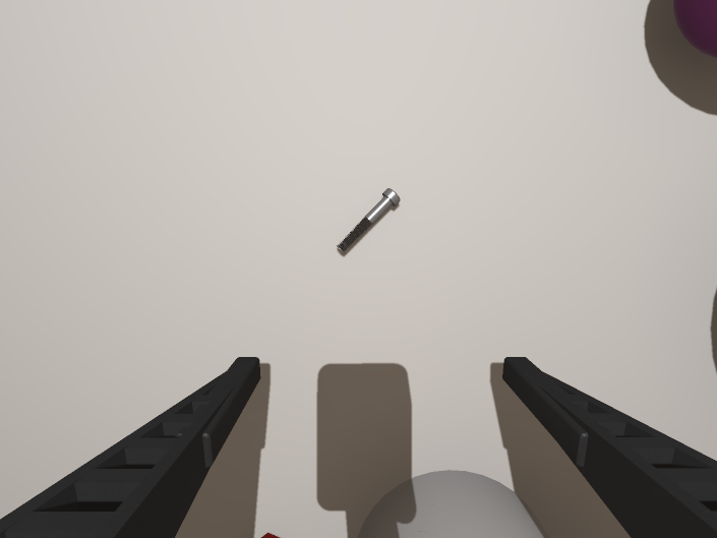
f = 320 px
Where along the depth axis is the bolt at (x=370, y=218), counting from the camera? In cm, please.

13.4 centimeters

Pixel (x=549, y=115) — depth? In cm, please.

13.9 centimeters

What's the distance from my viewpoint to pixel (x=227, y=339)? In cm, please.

14.2 centimeters

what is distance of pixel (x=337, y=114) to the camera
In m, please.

0.140 meters

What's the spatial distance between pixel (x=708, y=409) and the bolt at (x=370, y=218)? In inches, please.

6.6 inches

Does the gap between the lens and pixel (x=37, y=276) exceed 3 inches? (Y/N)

Y

